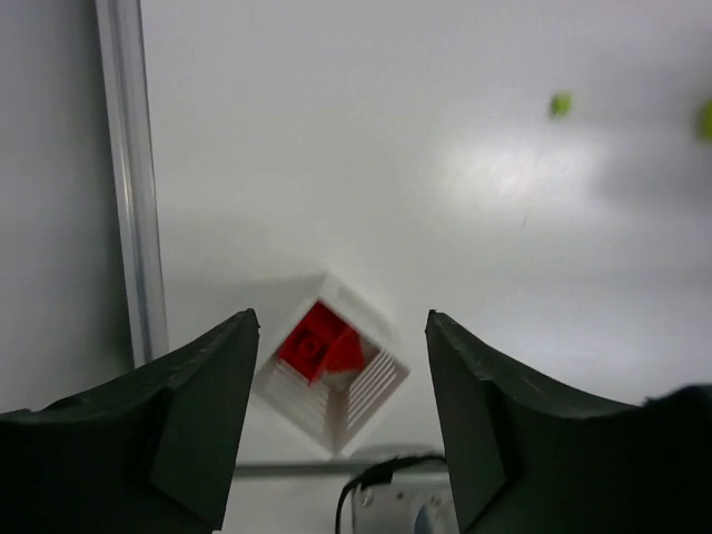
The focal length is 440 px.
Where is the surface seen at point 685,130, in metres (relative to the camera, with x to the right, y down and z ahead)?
(0.263, -0.111, 0.349)

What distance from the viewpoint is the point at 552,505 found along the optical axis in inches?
2.37

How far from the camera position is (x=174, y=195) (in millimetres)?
355

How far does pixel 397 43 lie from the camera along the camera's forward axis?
339 millimetres

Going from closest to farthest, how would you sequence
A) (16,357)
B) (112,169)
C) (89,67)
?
(16,357) → (89,67) → (112,169)

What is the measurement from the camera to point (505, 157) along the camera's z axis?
35.1 cm

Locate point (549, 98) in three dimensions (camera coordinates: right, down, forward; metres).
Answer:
(0.150, -0.135, 0.345)

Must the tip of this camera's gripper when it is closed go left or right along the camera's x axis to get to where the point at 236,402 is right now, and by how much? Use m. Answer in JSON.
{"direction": "left", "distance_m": 0.029}

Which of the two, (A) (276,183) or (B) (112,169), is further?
(B) (112,169)

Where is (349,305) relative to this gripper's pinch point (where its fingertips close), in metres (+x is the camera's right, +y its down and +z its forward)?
(0.000, 0.008, 0.152)

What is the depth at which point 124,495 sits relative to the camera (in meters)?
0.068

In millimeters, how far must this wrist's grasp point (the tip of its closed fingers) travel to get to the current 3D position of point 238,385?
39

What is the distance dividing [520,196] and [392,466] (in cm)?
24.6

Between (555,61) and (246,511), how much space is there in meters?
0.462

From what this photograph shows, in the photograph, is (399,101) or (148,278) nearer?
(399,101)

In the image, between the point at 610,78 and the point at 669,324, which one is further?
the point at 669,324

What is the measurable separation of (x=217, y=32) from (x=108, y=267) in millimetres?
243

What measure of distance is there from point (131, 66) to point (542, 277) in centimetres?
37.8

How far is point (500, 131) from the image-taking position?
0.349 metres

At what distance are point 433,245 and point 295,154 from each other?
0.135m

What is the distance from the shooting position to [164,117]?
13.60 inches

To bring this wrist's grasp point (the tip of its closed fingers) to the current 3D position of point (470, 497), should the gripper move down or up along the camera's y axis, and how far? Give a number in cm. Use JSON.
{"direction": "down", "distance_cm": 3.2}

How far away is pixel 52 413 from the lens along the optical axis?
2.59 inches

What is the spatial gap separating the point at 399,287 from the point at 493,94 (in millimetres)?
172

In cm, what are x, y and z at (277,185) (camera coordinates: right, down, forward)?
(-6.7, -6.7, 35.4)

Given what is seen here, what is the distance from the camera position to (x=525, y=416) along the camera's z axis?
0.205ft

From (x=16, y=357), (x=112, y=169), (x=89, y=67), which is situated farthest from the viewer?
(x=112, y=169)
